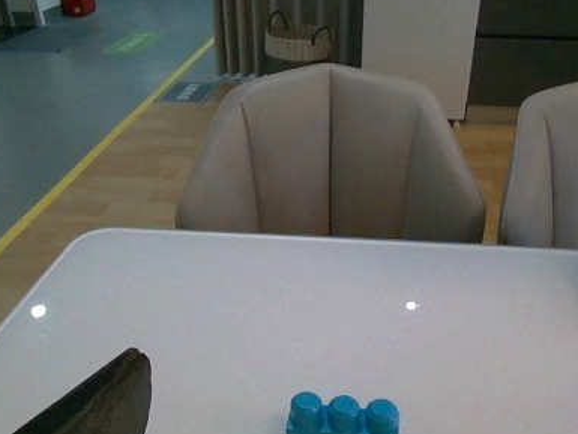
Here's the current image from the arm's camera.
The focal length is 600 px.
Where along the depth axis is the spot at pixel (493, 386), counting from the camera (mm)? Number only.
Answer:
588
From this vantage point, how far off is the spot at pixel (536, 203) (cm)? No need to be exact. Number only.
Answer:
90
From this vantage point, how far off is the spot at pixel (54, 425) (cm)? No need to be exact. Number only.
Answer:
8
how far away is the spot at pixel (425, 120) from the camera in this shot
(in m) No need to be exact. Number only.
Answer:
0.93
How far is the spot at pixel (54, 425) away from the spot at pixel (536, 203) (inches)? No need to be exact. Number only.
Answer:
36
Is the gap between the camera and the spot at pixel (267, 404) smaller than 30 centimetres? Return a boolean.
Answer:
False
